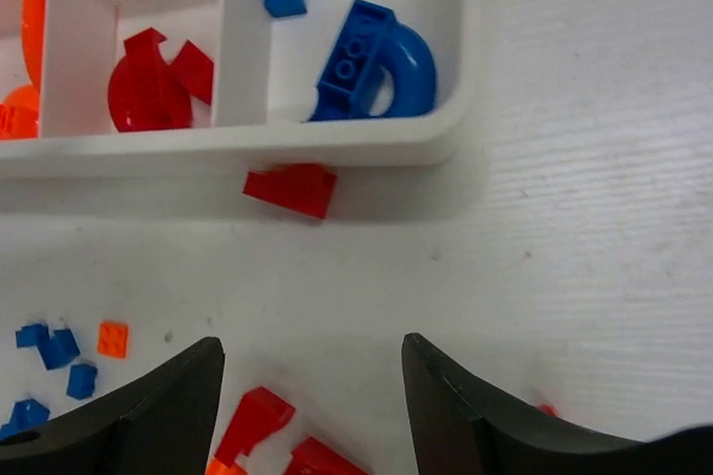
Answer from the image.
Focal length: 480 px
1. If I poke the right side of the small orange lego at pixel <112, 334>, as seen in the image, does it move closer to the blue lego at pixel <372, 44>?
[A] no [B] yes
[A]
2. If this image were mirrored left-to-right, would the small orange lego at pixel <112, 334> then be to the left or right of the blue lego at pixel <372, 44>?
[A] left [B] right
[B]
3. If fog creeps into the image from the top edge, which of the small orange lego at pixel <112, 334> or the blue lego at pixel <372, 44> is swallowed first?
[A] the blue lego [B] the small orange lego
[A]
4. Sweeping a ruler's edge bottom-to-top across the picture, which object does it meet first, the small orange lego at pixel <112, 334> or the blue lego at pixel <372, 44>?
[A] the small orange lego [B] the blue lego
[A]
